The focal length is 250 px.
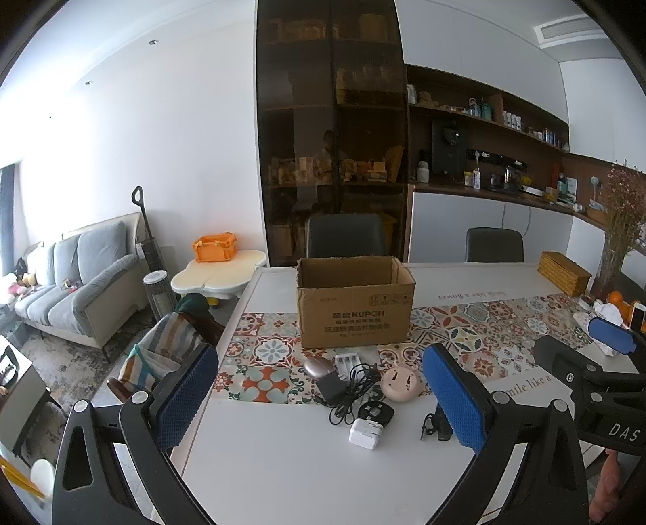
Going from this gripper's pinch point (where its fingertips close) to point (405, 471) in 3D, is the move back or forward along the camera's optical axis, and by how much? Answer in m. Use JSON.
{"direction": "forward", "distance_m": 0.130}

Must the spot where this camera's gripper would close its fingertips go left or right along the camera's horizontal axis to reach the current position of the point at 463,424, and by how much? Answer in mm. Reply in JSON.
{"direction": "right", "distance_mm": 51}

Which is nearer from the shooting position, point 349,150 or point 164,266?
point 349,150

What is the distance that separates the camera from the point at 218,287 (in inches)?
51.62

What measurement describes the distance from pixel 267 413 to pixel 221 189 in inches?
65.41

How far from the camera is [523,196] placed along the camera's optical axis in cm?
126.6

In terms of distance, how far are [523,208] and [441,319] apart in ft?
4.19

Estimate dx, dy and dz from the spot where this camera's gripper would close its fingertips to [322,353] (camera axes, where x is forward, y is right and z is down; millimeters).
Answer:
(378, 4, 132)

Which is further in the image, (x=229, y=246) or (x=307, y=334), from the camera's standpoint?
(x=229, y=246)

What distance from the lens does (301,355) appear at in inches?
19.90

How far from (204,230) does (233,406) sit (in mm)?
1678

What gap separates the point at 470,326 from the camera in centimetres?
54.7

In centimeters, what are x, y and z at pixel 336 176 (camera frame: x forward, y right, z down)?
(132.9, 9.2, -55.8)

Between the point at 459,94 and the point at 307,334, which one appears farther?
the point at 459,94

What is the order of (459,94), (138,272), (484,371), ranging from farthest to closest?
(138,272) > (459,94) > (484,371)

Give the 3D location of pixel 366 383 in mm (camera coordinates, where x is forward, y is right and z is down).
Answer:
(392, 78, 187)

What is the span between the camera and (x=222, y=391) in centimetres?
41.1

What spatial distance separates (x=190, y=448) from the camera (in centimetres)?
29.1

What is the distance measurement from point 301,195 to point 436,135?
3.313 feet

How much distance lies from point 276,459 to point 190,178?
1881 millimetres

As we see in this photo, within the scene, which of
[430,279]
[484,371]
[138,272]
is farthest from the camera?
[138,272]

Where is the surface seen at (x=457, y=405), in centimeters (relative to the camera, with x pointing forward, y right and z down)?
(7.3, 5.1, 4.9)

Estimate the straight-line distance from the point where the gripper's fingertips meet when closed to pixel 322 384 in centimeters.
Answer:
31.2

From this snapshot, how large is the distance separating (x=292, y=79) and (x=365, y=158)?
2.172 feet

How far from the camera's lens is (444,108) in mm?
1189

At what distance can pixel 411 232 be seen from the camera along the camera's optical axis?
1.31m

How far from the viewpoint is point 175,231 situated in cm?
176.2
